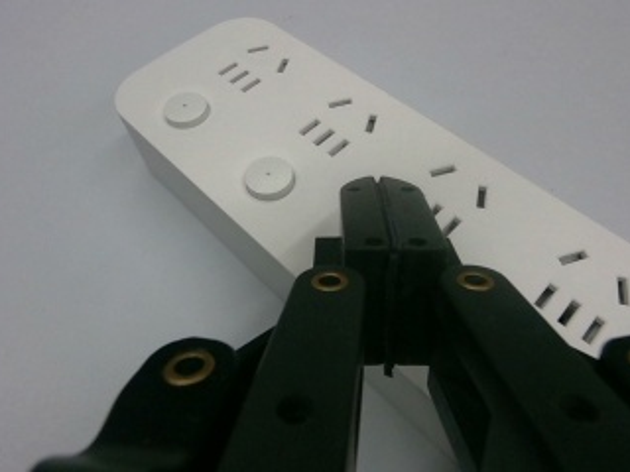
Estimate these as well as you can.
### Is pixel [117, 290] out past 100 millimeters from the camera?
Yes

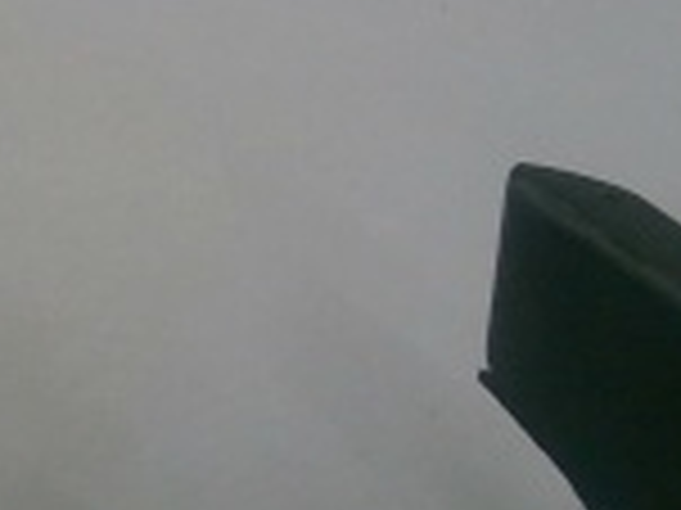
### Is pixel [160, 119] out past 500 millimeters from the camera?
No

